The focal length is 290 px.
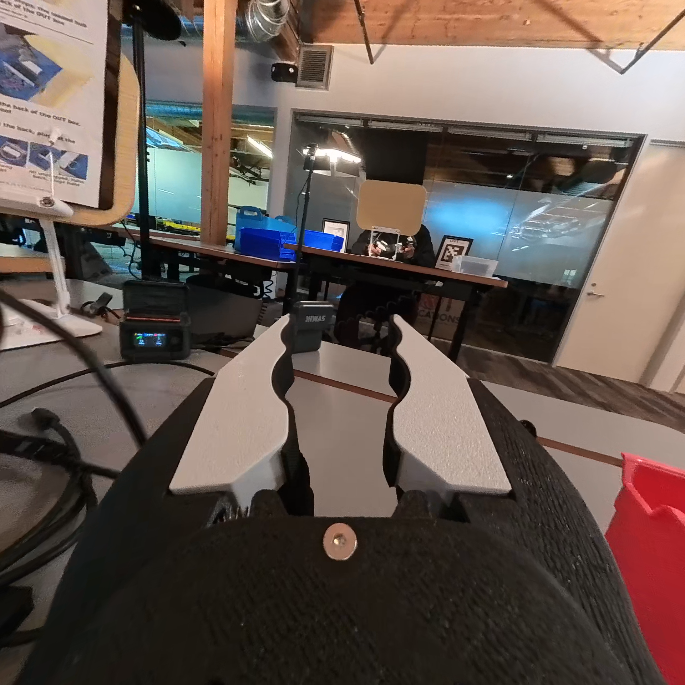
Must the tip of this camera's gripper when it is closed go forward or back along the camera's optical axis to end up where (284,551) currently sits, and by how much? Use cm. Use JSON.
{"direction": "back", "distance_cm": 10.4}

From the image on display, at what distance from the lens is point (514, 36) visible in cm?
276.3

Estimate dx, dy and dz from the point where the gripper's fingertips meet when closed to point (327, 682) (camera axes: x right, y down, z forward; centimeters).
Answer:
(-0.2, 5.7, -11.6)

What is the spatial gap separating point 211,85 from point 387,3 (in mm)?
2107

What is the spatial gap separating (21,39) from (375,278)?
4.540 ft

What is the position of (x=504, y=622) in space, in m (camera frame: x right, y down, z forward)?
(0.023, 0.040, 0.041)

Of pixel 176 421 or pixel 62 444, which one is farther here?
pixel 62 444

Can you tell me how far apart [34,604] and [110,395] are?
0.170 metres

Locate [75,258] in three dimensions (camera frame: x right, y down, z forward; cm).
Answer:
(-63.7, -20.0, 68.5)

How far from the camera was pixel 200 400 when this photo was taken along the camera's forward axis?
0.279 feet

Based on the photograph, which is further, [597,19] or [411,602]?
[597,19]

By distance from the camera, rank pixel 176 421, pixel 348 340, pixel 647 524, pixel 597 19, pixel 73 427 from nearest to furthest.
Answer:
pixel 176 421 < pixel 647 524 < pixel 73 427 < pixel 348 340 < pixel 597 19

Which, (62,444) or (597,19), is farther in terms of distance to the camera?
(597,19)

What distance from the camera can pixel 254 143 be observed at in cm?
387.5

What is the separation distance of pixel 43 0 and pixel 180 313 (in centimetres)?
38.7

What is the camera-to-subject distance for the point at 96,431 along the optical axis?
0.231 meters

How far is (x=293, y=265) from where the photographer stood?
1824mm

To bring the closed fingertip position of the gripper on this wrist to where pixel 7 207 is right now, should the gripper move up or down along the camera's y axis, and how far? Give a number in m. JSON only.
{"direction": "up", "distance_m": 0.143}

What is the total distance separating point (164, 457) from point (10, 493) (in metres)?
0.198

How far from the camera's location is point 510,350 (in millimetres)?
3615

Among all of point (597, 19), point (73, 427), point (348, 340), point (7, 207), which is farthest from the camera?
point (597, 19)

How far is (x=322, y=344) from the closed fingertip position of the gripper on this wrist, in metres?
0.388

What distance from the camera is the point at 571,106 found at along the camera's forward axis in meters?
2.845

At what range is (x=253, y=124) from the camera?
12.379ft

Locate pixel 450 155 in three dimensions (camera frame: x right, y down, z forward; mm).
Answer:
(1228, -2140, 3280)

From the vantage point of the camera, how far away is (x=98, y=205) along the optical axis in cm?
36.6

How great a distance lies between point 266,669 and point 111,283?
4249 mm
